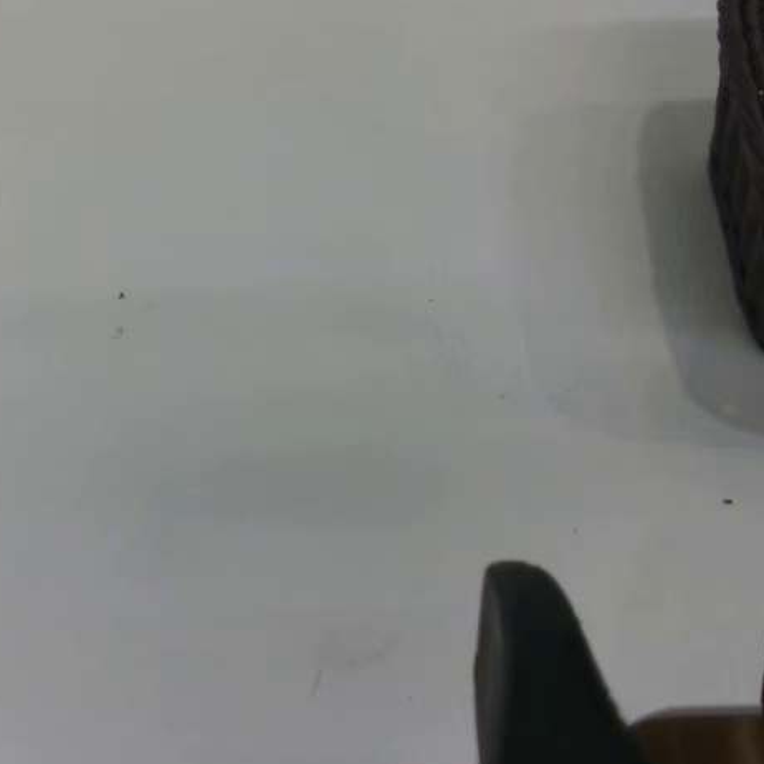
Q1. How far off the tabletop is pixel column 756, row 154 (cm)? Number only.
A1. 8.7

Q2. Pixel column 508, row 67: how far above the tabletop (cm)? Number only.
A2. 0.0

